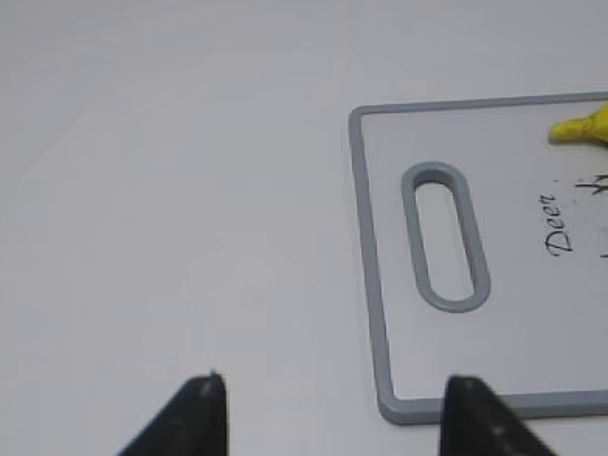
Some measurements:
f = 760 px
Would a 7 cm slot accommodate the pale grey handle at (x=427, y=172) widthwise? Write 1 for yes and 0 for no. 1
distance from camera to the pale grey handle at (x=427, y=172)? Around 47.6 cm.
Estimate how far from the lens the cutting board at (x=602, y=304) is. 40.5 cm from the camera.
